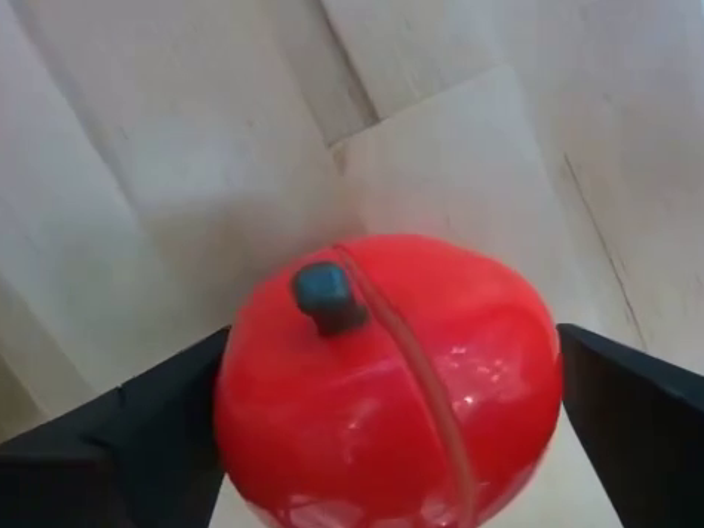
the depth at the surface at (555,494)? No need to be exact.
0.13 m
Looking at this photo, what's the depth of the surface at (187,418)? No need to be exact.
0.07 m
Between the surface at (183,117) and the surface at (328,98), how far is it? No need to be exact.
0.03 m
